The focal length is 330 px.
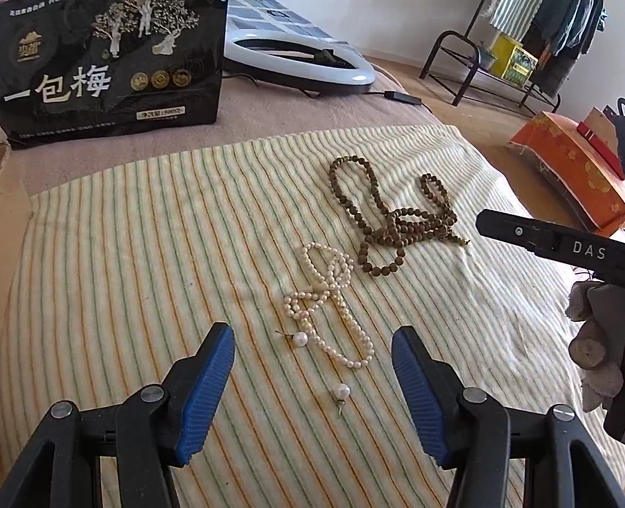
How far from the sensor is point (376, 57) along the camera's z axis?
5.663ft

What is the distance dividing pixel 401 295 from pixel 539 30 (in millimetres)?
2349

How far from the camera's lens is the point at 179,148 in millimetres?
259

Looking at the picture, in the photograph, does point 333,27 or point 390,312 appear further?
point 333,27

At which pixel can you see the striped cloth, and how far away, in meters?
(204, 232), 0.209 meters

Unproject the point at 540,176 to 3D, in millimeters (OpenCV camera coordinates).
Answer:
(1170, -387, 1331)

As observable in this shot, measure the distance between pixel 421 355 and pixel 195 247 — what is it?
15.8 centimetres

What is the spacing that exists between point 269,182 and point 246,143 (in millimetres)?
51

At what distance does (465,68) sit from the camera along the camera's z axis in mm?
1872

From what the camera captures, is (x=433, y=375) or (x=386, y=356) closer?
(x=433, y=375)

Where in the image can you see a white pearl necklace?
(331,306)

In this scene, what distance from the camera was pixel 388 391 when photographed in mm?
179

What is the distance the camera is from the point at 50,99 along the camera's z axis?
195 millimetres

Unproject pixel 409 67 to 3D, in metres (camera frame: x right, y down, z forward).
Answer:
(0.629, -1.203, 1.794)

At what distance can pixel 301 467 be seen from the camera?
0.458 ft

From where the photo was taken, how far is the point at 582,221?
46.87 inches

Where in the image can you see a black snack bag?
[109,58]

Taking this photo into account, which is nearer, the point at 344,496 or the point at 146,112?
the point at 344,496

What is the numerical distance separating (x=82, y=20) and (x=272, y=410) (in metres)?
0.33

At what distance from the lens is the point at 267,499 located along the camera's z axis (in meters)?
0.12
